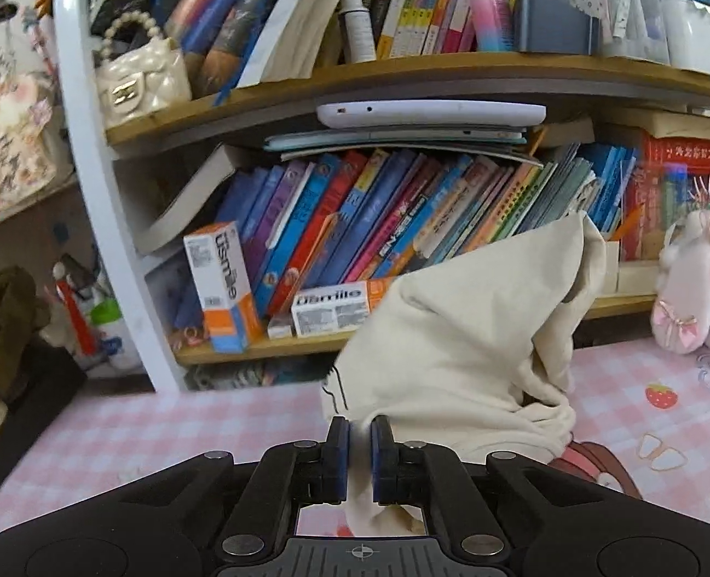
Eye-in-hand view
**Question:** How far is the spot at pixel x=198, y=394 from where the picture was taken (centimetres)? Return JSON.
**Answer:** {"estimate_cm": 46.3}

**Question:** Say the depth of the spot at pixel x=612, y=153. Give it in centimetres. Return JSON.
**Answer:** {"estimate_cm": 43.7}

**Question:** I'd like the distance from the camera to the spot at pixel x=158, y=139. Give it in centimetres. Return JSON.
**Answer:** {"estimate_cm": 47.1}

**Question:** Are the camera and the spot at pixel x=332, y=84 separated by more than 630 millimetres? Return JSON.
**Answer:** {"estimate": false}

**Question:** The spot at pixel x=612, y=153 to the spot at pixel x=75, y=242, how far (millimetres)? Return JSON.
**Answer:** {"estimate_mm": 928}

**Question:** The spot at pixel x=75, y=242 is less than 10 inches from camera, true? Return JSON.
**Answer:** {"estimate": false}

